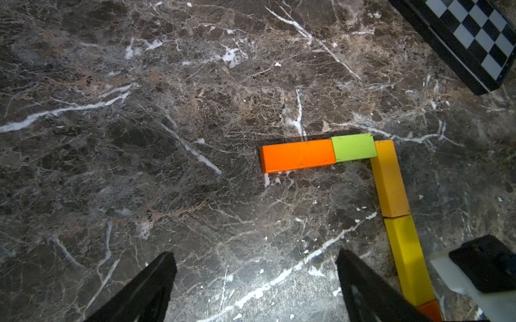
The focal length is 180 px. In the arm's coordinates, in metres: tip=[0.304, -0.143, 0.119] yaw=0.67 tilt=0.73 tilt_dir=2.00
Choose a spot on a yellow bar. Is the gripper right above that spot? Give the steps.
Yellow bar: pixel (406, 256)
Spot straight below the gripper: (234, 230)
Offset right in the image ≈ 0.202 m
Offset up in the image ≈ -0.033 m
Image right, in the arm's axes = (cos(yaw), sin(yaw)) = (cos(0.67), sin(0.67)) = (0.784, 0.621)
Image up, in the arm's axes = (-sin(yaw), cos(yaw)) = (-0.621, 0.784)
Move = offset right * image right + offset up * image up = 0.202 * (0.784, 0.621) + (-0.033) * (-0.621, 0.784) = (0.179, 0.100) m
New position = tip + move = (0.304, -0.143) + (0.179, 0.100) = (0.483, -0.043) m
Length of the move = sqrt(0.179^2 + 0.100^2) = 0.205 m
Lined up (within 0.02 m)? 0.205 >= 0.02, so no
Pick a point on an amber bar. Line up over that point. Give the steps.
Amber bar: pixel (389, 178)
Spot straight below the gripper: (234, 230)
Offset right in the image ≈ 0.194 m
Offset up in the image ≈ 0.053 m
Image right, in the arm's axes = (cos(yaw), sin(yaw)) = (cos(0.67), sin(0.67)) = (0.784, 0.621)
Image up, in the arm's axes = (-sin(yaw), cos(yaw)) = (-0.621, 0.784)
Move = offset right * image right + offset up * image up = 0.194 * (0.784, 0.621) + 0.053 * (-0.621, 0.784) = (0.119, 0.162) m
New position = tip + move = (0.304, -0.143) + (0.119, 0.162) = (0.423, 0.019) m
Length of the move = sqrt(0.119^2 + 0.162^2) = 0.201 m
Lined up before the move (within 0.02 m)? 0.201 >= 0.02, so no
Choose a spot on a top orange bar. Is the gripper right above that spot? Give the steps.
Top orange bar: pixel (297, 155)
Spot straight below the gripper: (234, 230)
Offset right in the image ≈ 0.069 m
Offset up in the image ≈ 0.076 m
Image right, in the arm's axes = (cos(yaw), sin(yaw)) = (cos(0.67), sin(0.67)) = (0.784, 0.621)
Image up, in the arm's axes = (-sin(yaw), cos(yaw)) = (-0.621, 0.784)
Move = offset right * image right + offset up * image up = 0.069 * (0.784, 0.621) + 0.076 * (-0.621, 0.784) = (0.007, 0.102) m
New position = tip + move = (0.304, -0.143) + (0.007, 0.102) = (0.311, -0.041) m
Length of the move = sqrt(0.007^2 + 0.102^2) = 0.102 m
Lined up (within 0.02 m)? 0.102 >= 0.02, so no
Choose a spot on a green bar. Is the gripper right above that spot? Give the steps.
Green bar: pixel (353, 147)
Spot straight below the gripper: (234, 230)
Offset right in the image ≈ 0.145 m
Offset up in the image ≈ 0.088 m
Image right, in the arm's axes = (cos(yaw), sin(yaw)) = (cos(0.67), sin(0.67)) = (0.784, 0.621)
Image up, in the arm's axes = (-sin(yaw), cos(yaw)) = (-0.621, 0.784)
Move = offset right * image right + offset up * image up = 0.145 * (0.784, 0.621) + 0.088 * (-0.621, 0.784) = (0.059, 0.159) m
New position = tip + move = (0.304, -0.143) + (0.059, 0.159) = (0.363, 0.016) m
Length of the move = sqrt(0.059^2 + 0.159^2) = 0.170 m
Lined up (within 0.02 m)? 0.170 >= 0.02, so no
